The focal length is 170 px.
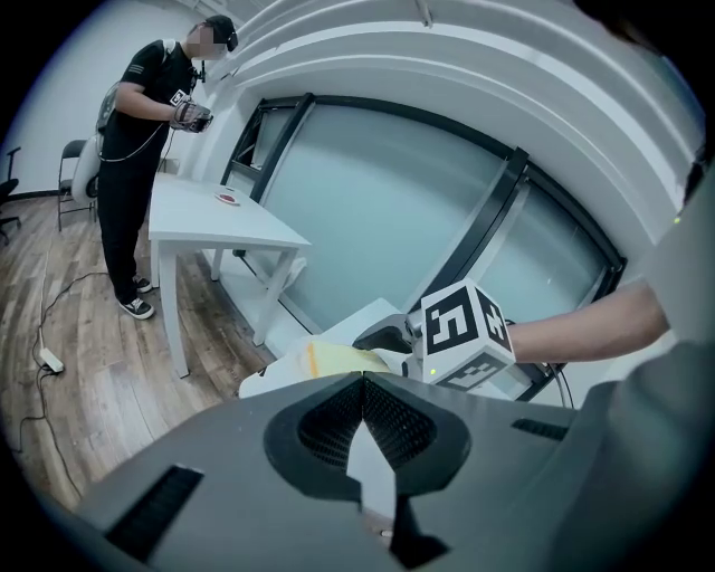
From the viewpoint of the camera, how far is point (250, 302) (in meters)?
1.16

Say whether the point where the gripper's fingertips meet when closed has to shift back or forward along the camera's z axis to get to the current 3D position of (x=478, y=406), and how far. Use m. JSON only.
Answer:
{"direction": "back", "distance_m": 0.045}

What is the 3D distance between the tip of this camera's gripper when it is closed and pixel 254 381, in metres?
0.18

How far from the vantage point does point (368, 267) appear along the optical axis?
1.04 m

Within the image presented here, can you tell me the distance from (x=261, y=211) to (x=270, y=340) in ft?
2.60

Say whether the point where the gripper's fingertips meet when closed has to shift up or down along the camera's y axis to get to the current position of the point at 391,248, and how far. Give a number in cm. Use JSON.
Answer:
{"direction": "up", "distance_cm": 28.1}

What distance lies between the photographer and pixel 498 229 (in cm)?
70.7

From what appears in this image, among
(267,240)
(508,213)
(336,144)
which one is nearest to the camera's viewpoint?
(267,240)

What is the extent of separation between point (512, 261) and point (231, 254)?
2.30m

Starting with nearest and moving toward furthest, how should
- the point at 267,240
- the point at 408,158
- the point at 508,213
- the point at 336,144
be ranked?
the point at 267,240
the point at 508,213
the point at 408,158
the point at 336,144

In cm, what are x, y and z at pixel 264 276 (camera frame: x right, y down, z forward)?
(-88.2, -10.0, 143.3)

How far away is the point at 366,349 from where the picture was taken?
28.3 centimetres

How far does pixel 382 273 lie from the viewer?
1006 mm

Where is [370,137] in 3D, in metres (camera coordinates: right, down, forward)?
(0.070, -0.994, 0.903)

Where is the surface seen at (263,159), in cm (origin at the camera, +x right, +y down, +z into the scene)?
(-109.3, -145.2, 148.1)

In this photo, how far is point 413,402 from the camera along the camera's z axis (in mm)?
68

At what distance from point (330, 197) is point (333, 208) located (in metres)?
0.09

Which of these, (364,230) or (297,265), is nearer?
(364,230)

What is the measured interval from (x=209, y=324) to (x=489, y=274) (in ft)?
5.55

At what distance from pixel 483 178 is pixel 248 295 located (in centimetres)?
175.7

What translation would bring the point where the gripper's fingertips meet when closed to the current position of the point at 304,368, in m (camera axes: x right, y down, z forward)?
(-0.090, 0.066, 0.119)

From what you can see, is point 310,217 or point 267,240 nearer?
point 267,240

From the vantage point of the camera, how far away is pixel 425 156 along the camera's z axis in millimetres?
798

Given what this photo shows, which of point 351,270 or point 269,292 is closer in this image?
point 269,292

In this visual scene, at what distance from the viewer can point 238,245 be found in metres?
0.49

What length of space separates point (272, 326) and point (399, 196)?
1.19m

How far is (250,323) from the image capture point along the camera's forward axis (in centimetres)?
107.1
